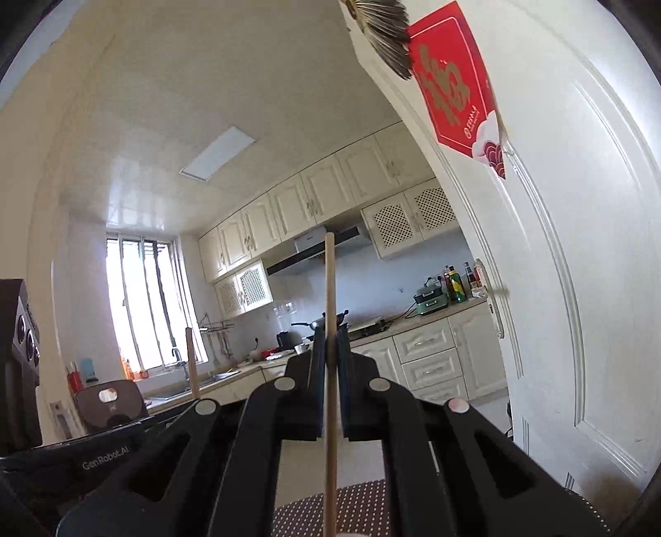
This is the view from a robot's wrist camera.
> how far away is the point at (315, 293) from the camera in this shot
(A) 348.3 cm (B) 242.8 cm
(B)
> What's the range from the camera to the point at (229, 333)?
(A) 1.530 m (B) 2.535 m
(B)
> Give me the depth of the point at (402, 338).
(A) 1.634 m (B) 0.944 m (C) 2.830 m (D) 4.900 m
(A)
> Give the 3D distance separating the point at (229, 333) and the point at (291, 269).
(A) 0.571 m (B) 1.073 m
(B)
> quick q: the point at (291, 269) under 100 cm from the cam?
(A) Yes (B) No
(B)
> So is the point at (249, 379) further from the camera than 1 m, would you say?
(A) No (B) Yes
(B)
